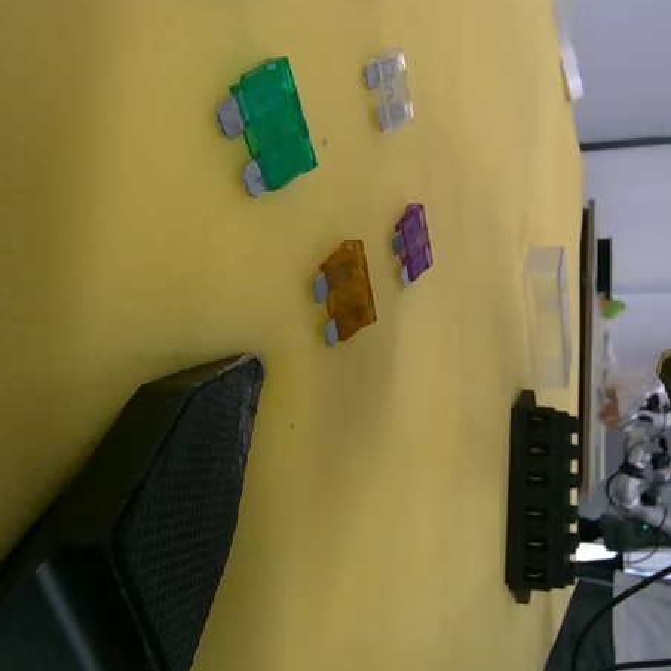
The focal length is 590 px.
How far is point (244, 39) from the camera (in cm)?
9.6
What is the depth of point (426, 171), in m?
0.181
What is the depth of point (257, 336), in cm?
9.7
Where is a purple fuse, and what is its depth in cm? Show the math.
Location: (411, 239)
Opposite edges: (405, 209), (417, 277)
Span in the image = √((417 − 405)² + (277 − 209)²) = 69 px
Real span ≈ 1.9 cm
Distance = focal length × real span / span in the image = 590 × 1.9 / 69 = 16.2 cm
